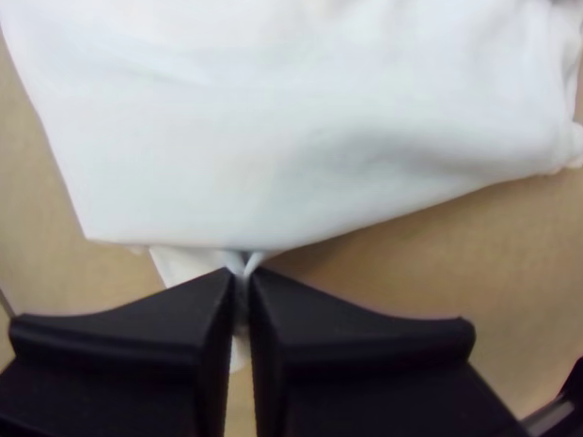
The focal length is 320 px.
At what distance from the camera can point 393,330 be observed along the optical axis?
0.047 metres

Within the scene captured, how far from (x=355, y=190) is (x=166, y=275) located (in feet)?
0.314

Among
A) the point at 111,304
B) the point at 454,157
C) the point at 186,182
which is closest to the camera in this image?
the point at 454,157

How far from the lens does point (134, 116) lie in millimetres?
141

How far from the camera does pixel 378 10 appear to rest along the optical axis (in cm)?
11.5

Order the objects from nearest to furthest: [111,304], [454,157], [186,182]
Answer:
1. [454,157]
2. [186,182]
3. [111,304]

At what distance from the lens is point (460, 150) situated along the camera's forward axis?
115mm

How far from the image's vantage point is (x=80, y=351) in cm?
3.4

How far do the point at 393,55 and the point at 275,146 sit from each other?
0.211 feet

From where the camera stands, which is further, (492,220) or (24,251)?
(24,251)

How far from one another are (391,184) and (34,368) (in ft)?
0.410

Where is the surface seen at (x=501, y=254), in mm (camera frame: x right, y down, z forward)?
(98, 19, 127)

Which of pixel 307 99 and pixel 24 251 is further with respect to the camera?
pixel 24 251

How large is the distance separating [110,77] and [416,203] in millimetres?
163

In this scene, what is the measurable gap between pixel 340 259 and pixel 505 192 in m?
0.082

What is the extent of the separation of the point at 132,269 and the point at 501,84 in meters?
0.204

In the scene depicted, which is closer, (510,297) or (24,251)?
(510,297)

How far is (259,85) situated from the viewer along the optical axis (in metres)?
0.130

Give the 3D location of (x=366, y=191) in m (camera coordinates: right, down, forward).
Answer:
(0.030, -0.010, 0.126)

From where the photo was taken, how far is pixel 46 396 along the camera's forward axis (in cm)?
2.9

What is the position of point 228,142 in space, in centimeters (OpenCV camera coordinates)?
(-2.7, -3.3, 13.4)

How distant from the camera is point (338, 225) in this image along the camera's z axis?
12.8cm

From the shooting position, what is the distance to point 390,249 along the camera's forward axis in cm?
13.5
